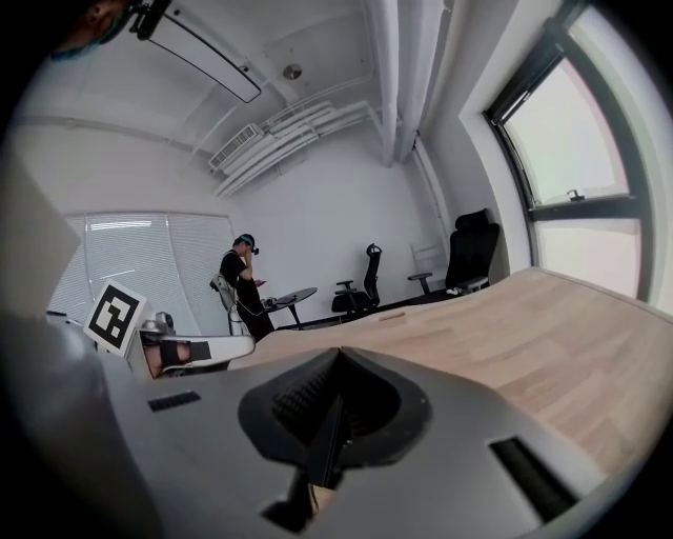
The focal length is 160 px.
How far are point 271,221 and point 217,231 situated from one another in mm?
895

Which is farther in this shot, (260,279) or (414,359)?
(260,279)

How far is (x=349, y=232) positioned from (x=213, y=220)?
2138 mm

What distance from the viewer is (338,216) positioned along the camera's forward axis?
219.4 cm

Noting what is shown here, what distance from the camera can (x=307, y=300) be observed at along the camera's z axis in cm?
244.8

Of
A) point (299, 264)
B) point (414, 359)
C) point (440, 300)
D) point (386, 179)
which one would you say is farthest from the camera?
point (299, 264)

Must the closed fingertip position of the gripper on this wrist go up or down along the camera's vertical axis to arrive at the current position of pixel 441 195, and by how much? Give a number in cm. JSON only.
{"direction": "up", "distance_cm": 82.9}

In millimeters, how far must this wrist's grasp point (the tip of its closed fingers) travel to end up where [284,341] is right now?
690

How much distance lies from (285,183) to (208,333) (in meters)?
2.431

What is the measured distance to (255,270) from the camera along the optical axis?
2.608 metres

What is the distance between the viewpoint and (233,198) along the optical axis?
246.4cm

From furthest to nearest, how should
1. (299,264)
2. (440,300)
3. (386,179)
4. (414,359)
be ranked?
1. (299,264)
2. (386,179)
3. (440,300)
4. (414,359)

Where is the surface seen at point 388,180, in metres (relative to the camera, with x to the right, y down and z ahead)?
(0.682, -1.225, 1.974)

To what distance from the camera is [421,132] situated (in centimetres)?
129.3

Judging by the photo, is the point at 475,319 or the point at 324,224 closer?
the point at 475,319

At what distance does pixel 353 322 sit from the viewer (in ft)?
2.184

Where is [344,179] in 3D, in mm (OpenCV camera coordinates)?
(77, -1293, 2107)

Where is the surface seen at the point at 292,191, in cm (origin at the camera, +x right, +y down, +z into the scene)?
(-72.3, -122.7, 229.2)

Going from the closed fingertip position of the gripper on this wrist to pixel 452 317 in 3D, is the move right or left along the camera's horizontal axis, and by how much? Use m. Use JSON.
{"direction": "right", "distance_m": 0.364}

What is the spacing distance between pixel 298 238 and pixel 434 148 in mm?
2157

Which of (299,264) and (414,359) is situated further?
(299,264)

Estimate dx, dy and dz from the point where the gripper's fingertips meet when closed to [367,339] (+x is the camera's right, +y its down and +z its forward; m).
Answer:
(0.102, 0.182, 0.396)

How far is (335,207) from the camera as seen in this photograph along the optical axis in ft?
7.166

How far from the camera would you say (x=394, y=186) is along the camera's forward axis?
6.455ft

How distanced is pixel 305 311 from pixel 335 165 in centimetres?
228.7

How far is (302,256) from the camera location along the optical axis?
7.802 feet

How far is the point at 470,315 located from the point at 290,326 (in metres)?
2.572
